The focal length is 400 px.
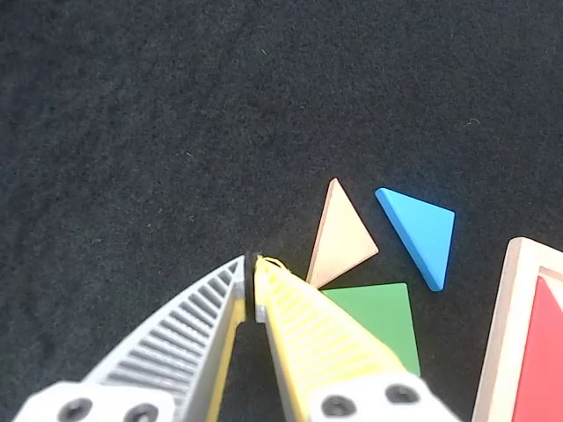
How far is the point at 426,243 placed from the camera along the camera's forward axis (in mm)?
163

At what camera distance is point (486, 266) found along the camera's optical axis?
0.567 ft

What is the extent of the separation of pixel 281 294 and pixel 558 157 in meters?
0.160

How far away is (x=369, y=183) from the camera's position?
0.568 feet

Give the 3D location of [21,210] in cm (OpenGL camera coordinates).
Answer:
(-9.3, -0.2, -15.0)

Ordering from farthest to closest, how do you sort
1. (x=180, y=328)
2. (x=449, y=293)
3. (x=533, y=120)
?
1. (x=533, y=120)
2. (x=449, y=293)
3. (x=180, y=328)

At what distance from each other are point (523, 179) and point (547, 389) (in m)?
0.090

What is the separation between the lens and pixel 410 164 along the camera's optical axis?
178 mm

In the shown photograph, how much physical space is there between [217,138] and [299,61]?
5.3 cm

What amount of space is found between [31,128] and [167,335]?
0.113 m

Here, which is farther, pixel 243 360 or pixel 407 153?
pixel 407 153

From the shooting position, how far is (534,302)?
0.541 ft

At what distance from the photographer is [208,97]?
171 millimetres

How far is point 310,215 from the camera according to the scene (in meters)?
0.166

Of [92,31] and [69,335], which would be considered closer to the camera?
[69,335]

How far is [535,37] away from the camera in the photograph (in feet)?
0.669

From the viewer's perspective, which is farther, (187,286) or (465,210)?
(465,210)

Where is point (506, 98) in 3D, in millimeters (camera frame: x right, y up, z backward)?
(112, 52, -193)

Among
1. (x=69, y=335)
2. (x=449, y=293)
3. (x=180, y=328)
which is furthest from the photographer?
(x=449, y=293)

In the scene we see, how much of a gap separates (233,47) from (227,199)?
7.0cm

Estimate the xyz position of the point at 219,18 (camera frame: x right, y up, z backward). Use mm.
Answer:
(-24, 84, -180)

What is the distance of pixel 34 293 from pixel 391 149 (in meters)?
0.154

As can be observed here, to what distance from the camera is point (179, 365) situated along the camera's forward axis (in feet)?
0.276
